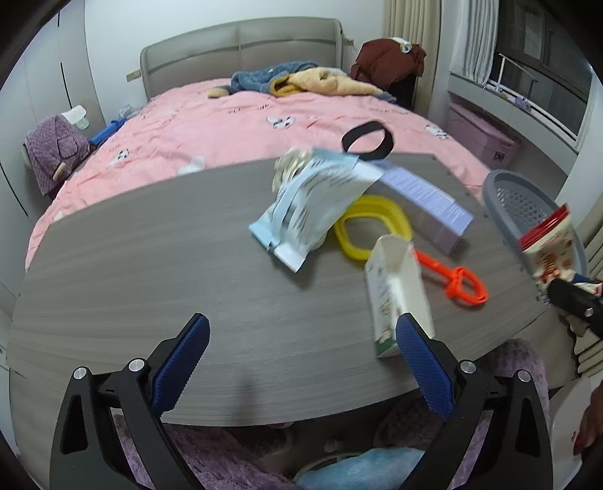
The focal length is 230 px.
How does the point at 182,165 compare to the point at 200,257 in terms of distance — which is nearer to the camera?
the point at 200,257

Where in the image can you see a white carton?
[395, 286]

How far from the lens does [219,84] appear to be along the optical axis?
1.231 m

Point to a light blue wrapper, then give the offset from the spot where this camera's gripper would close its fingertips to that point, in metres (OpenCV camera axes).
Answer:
[312,211], offset (0.008, -0.071, 0.051)

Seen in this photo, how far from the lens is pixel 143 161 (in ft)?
1.641

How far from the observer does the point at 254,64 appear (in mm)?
1488

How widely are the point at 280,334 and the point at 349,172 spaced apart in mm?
134

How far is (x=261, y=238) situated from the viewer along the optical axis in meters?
0.205

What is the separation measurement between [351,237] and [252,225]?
9.6cm

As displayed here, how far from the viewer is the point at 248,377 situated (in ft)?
0.462

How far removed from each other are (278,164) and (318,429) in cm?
70.2

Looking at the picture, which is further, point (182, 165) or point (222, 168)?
point (182, 165)

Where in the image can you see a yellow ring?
(373, 225)

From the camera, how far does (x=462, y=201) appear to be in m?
0.258

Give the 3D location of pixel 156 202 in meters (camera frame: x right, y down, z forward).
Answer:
(-0.193, -0.073, 0.259)

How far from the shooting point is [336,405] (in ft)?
0.425

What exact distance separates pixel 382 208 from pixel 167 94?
1943 millimetres

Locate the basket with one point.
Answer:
[527,203]

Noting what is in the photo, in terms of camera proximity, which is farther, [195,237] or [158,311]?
[195,237]

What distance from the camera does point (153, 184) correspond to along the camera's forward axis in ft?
0.944

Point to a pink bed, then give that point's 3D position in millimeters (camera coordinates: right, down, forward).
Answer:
[244,124], at (-163, -376, 565)

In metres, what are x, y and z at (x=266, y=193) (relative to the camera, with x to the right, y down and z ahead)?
(-0.041, -0.073, 0.258)
